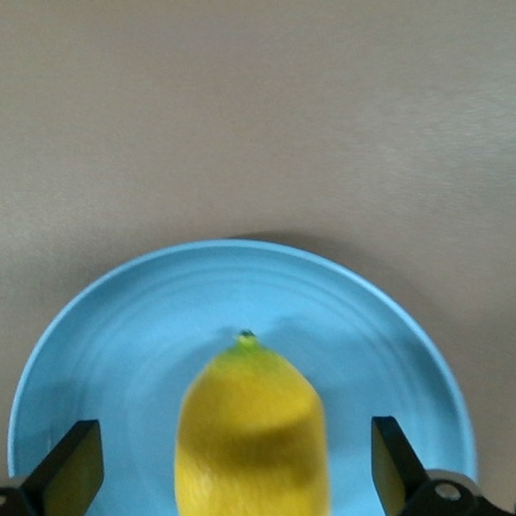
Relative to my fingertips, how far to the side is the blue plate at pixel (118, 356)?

Left: 2.2 in.

